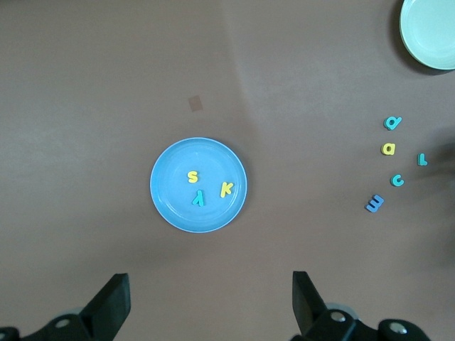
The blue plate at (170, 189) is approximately 20 cm in width.
